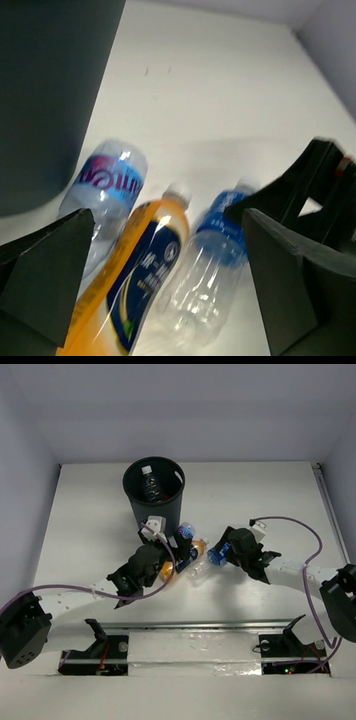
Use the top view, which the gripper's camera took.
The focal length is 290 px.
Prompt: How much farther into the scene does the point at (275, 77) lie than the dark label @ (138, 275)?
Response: Approx. 35.6 centimeters

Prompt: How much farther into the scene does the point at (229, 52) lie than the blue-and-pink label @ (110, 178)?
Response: Approx. 31.5 centimeters

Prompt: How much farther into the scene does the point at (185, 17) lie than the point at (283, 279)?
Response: Approx. 49.2 centimeters

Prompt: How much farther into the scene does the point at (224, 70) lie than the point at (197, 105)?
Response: Approx. 7.7 centimeters

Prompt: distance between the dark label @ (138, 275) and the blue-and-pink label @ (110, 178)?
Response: Approx. 9.0 centimeters

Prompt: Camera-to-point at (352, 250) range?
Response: Approx. 23.2 centimeters

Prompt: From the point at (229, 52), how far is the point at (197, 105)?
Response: Approx. 19.4 centimeters

